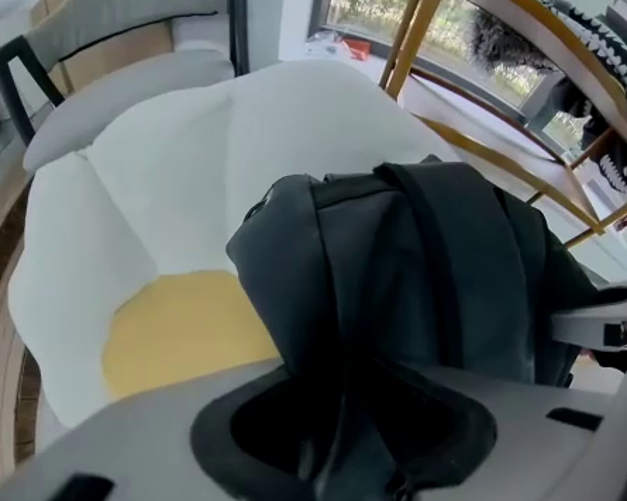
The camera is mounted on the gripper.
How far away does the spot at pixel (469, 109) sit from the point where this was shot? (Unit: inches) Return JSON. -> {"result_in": 15.6}
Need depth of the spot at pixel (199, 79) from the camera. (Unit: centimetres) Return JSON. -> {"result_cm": 27.0}
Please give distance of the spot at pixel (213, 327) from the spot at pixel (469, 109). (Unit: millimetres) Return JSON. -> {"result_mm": 756}
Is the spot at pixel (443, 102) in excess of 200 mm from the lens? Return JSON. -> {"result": true}
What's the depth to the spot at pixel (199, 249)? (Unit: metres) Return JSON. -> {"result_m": 0.363}
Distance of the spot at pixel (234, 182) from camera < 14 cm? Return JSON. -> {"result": false}
